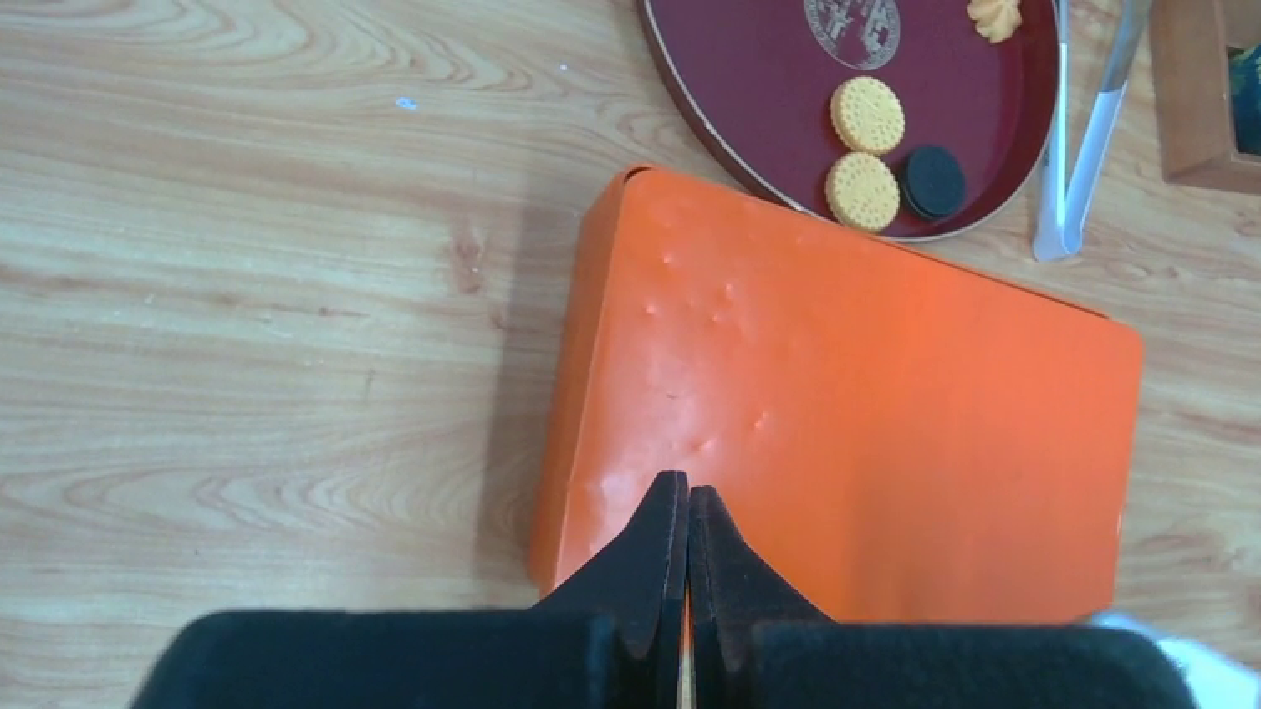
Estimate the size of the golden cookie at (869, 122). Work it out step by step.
Real span ≈ 4.8 cm
Endpoints: (854, 77), (880, 154)
Span in the image = √((880 − 854)² + (154 − 77)²) = 81 px
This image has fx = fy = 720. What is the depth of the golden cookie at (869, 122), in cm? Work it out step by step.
Distance from the camera = focal length × real span / span in the image = 720 × 4.8 / 81 = 42.7 cm
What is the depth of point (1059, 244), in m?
0.475
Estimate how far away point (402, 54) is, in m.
0.343
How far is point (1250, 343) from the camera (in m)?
0.580
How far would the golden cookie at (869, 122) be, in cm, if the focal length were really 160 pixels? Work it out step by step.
Distance from the camera = focal length × real span / span in the image = 160 × 4.8 / 81 = 9.5 cm
